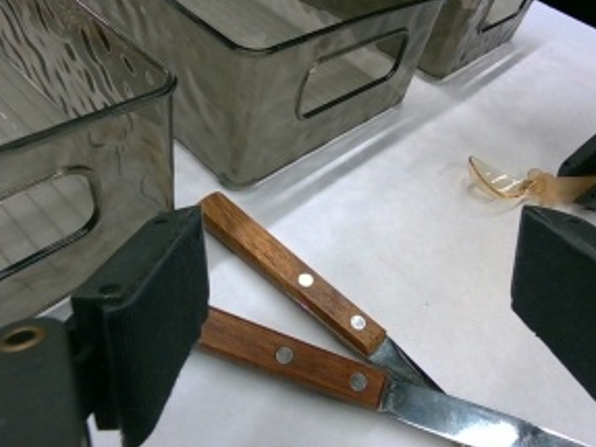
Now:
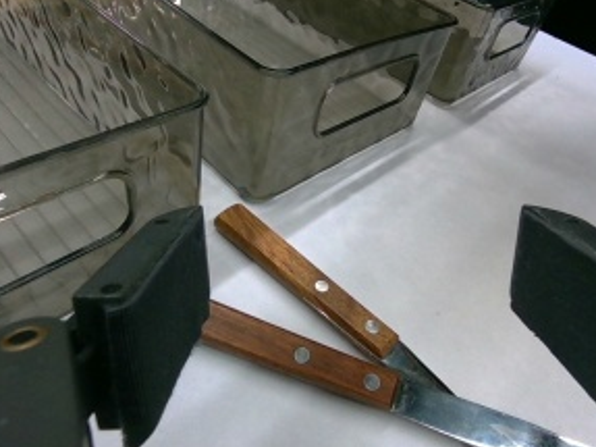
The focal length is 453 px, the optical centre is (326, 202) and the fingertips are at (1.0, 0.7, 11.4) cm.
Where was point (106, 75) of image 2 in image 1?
[69, 56]
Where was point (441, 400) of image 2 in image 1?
[430, 398]
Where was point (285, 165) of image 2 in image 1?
[267, 149]
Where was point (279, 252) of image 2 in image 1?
[260, 244]
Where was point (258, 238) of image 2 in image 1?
[239, 229]
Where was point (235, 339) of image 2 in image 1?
[213, 339]
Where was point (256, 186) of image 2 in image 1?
[236, 171]
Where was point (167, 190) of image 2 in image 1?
[139, 180]
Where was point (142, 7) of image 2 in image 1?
out of view
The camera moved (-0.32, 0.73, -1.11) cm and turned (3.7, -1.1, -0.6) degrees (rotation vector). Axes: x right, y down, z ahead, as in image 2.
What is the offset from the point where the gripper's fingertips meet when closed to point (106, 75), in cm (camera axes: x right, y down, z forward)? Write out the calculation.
Match in image 1: (69, 56)
Lens distortion: small
Without the rotation = (69, 56) rotated by (-3.7, 1.1, 0.6) degrees = (86, 86)
Shift in x = 86 - 106 = -20 px
Pixels from centre = 86 - 326 = -240 px
Depth = (focal length * move right - pixels from centre * move ahead) / shift = (453 * (-0.32) - (-240) * (-1.11)) / (-20) = (-144.96 - 266.4) / (-20) = -411.36 / (-20) = 20.6 cm
Right of the camera = (x - centre x) * depth / focal length = (106 - 326) * 20.6 / 453 = -10.0 cm
Down from the camera = (y - centre y) * depth / focal length = (75 - 202) * 20.6 / 453 = -5.8 cm
Offset = (right, down, depth) - fingertips = (-10.0, -5.8, 20.6) - (1.0, 0.7, 11.4) = (-11.0, -6.5, 9.2) cm
Between the fingers? no
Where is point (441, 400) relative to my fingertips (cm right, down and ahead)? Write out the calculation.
Match in image 1: (430, 398)
Lens distortion: small
Without the rotation = (430, 398) rotated by (-3.7, 1.1, 0.6) degrees = (440, 436)
Shift in y = 436 - 400 = 36 px
Pixels from centre = 436 - 202 = 234 px
Depth = (focal length * move down - pixels from centre * move ahead) / shift = (453 * 0.73 - 234 * (-1.11)) / 36 = (330.69 - (-259.74)) / 36 = 590.43 / 36 = 16.4 cm
Right of the camera = (x - centre x) * depth / focal length = (441 - 326) * 16.4 / 453 = 4.2 cm
Down from the camera = (y - centre y) * depth / focal length = (400 - 202) * 16.4 / 453 = 7.2 cm
Offset = (right, down, depth) - fingertips = (4.2, 7.2, 16.4) - (1.0, 0.7, 11.4) = (3.2, 6.5, 5.0) cm
Between the fingers? no
